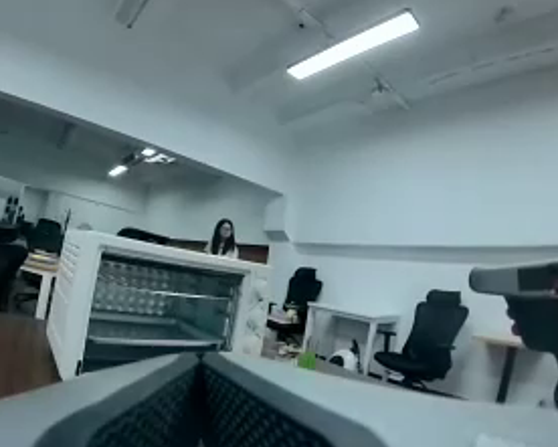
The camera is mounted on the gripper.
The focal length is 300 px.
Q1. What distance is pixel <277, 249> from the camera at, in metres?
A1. About 4.224 metres.

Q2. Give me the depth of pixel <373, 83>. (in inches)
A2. About 126.4 inches.

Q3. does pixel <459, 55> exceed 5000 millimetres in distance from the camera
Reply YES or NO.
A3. NO.

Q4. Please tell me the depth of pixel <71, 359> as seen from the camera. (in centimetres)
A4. About 37.8 centimetres.

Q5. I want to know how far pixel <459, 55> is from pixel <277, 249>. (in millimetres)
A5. About 3092 millimetres.

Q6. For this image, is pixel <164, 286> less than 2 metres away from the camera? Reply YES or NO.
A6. YES.

